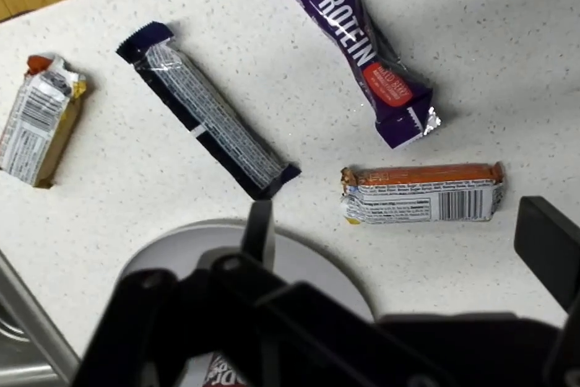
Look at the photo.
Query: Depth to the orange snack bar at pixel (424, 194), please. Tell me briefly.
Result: 33.9 centimeters.
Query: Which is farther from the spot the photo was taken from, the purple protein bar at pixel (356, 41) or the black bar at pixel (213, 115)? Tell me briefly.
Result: It would be the black bar.
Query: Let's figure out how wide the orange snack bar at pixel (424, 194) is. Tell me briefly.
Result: Around 4.2 centimeters, I'd say.
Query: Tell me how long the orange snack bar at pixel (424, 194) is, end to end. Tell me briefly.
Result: I'd say 12.2 centimeters.
